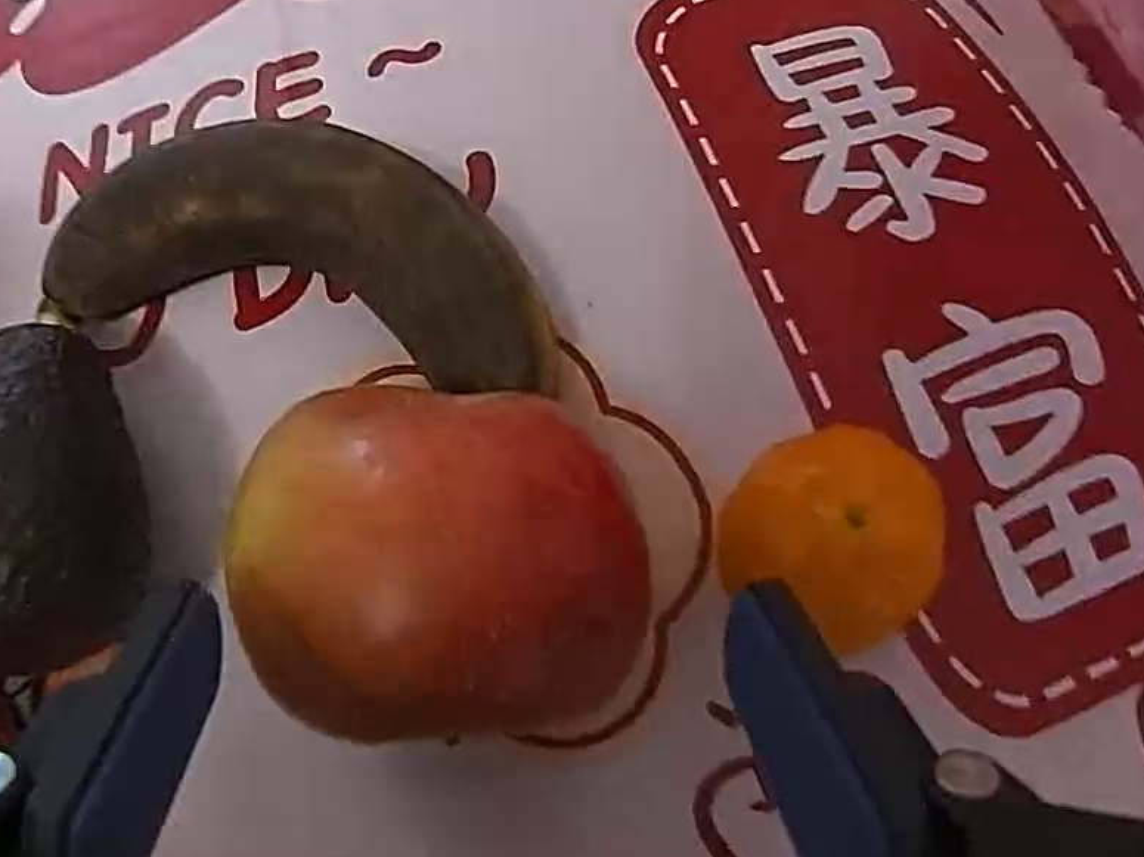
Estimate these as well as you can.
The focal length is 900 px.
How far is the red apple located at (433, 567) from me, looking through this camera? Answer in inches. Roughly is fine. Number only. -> 5
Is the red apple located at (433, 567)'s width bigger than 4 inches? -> No
